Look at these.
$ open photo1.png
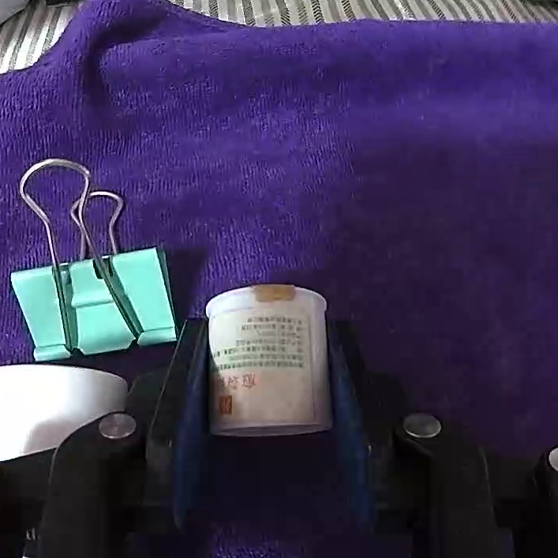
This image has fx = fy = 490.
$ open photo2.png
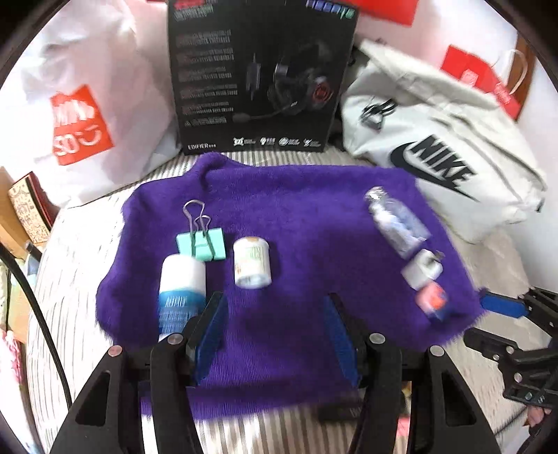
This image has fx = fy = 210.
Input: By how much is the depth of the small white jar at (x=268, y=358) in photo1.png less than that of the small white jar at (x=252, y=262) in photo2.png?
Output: 6.1 centimetres.
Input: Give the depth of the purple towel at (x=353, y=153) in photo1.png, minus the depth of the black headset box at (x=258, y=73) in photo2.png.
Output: -2.8 centimetres.
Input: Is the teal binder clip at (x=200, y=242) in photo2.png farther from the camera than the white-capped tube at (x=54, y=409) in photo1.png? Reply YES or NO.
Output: YES.
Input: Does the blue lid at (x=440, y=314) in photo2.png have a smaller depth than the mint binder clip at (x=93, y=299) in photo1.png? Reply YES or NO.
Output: NO.
